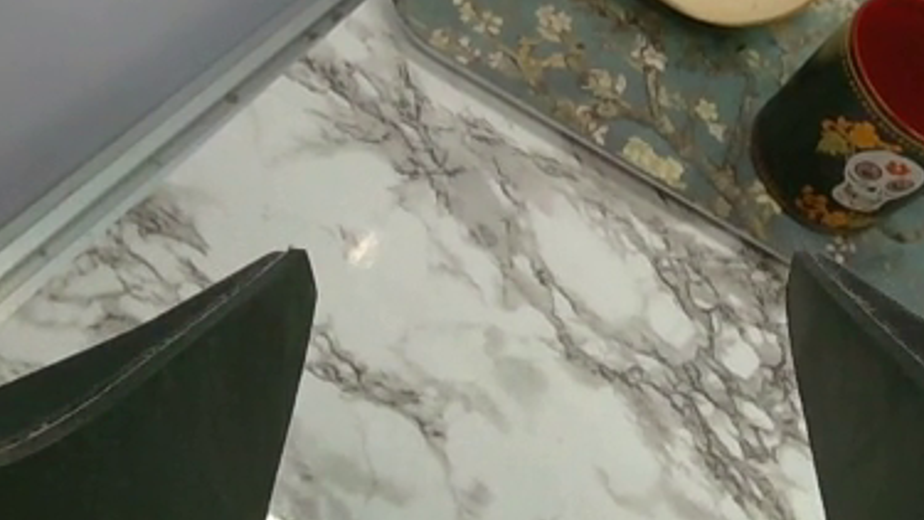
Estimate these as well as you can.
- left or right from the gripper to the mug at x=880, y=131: right
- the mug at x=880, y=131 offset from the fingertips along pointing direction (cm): 25
